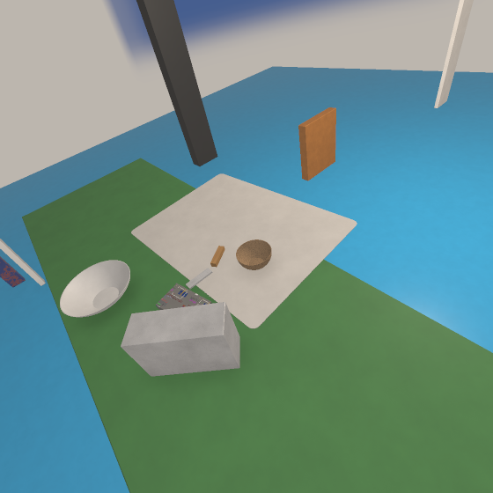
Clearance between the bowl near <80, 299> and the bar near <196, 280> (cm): 12.6 centimetres
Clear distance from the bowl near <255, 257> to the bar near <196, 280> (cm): 7.2 centimetres
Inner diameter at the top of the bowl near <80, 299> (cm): 16.0 centimetres
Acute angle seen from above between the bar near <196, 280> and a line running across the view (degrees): 41 deg
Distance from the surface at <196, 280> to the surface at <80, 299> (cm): 28.1 centimetres
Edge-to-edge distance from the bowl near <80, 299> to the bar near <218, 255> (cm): 18.5 centimetres
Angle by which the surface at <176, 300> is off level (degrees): 0 deg
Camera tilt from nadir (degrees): 48 deg
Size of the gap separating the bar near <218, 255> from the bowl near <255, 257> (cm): 5.8 centimetres
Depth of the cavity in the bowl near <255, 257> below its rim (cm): 3.8 centimetres
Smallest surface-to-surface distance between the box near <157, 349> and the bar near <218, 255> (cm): 19.1 centimetres
